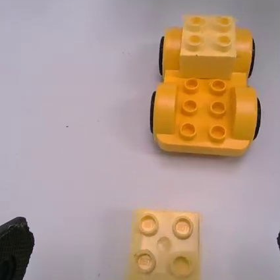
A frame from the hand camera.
For a straight-on approach to the loose yellow block at pixel (x=164, y=273), what lateral and vertical repositioning does the gripper need first, in centimeters? Number only. Count right and up as positive. +0.4, -2.8
